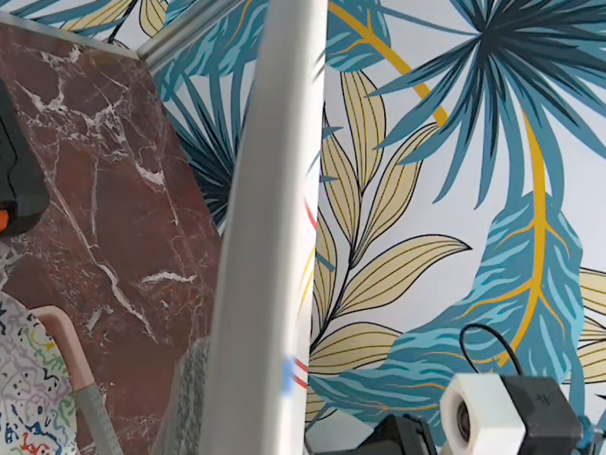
the point at (92, 227) vs the point at (188, 306) nearer ... the point at (92, 227)
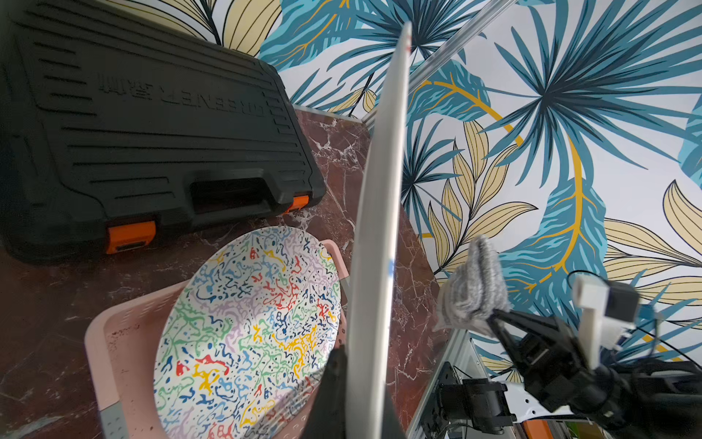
the point at (184, 92) vs the point at (60, 270) nearer ... the point at (60, 270)
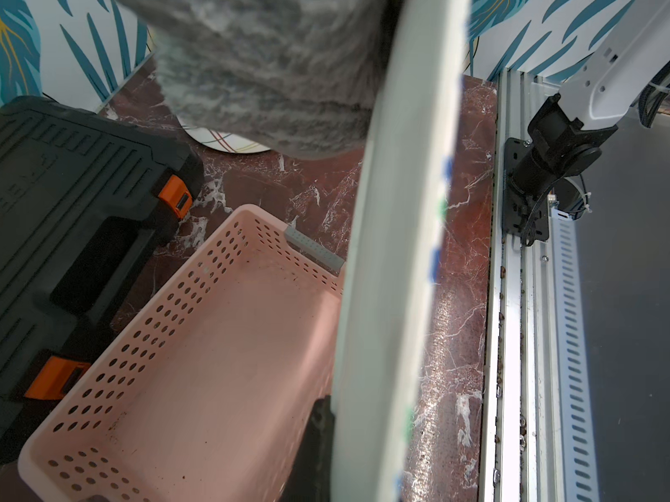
the point at (456, 429) vs the point at (568, 300) nearer ... the point at (456, 429)
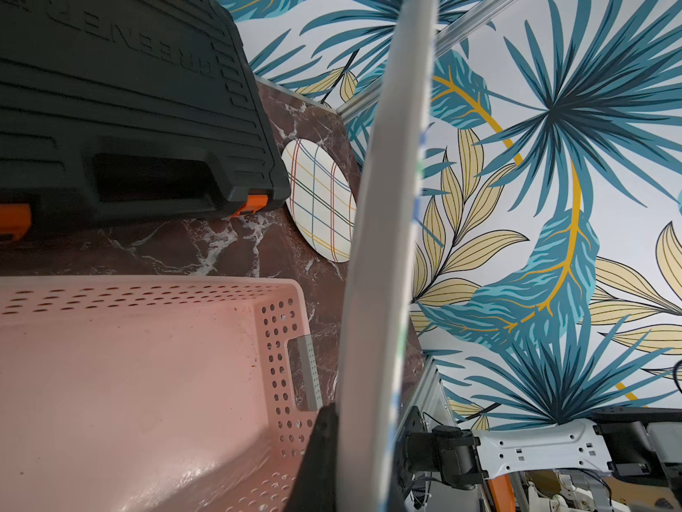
the point at (498, 136) vs the point at (135, 33) nearer ... the point at (135, 33)
